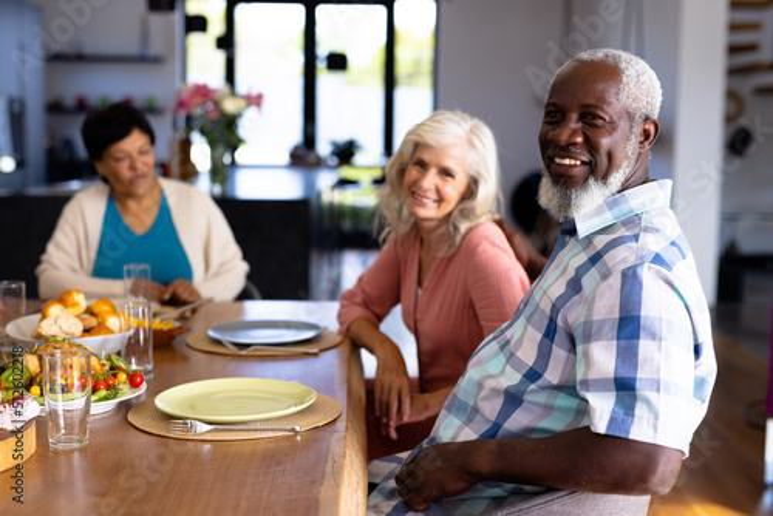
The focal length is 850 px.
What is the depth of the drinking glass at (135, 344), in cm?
155.7
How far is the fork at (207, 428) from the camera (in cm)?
123.1
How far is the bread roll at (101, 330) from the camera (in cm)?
157.4
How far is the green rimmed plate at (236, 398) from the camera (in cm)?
136.5
